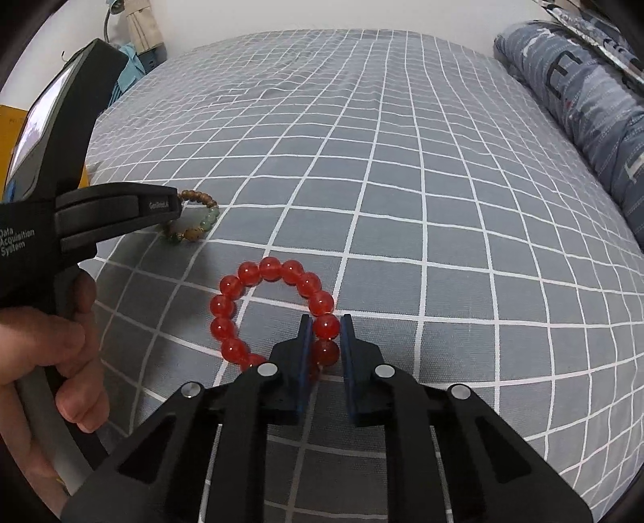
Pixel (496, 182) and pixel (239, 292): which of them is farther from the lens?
pixel (496, 182)
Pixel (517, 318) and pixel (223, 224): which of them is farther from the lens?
pixel (223, 224)
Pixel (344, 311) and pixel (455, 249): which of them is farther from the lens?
pixel (455, 249)
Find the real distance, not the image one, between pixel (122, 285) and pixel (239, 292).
approximately 10.3 cm
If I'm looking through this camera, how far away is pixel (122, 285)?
approximately 13.8 cm
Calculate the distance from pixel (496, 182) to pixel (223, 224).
approximately 25.3 cm
